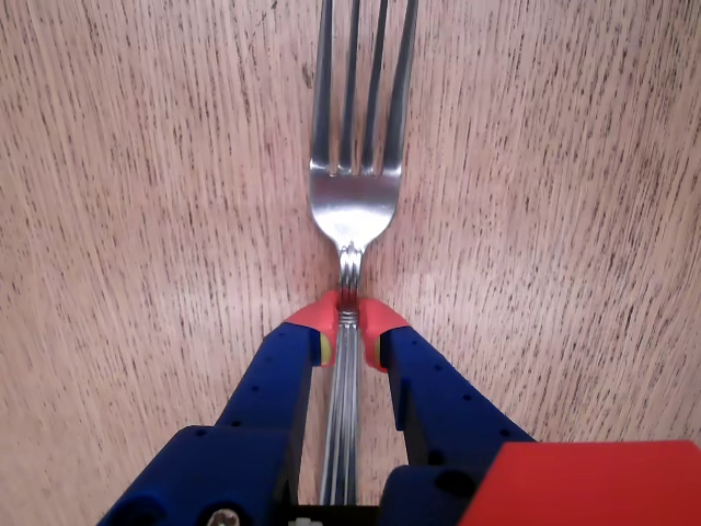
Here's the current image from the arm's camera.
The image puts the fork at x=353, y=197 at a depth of 18 centimetres.
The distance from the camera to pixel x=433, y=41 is 17 centimetres.
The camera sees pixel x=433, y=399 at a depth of 12 centimetres.
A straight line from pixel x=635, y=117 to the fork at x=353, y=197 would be 8 centimetres long.
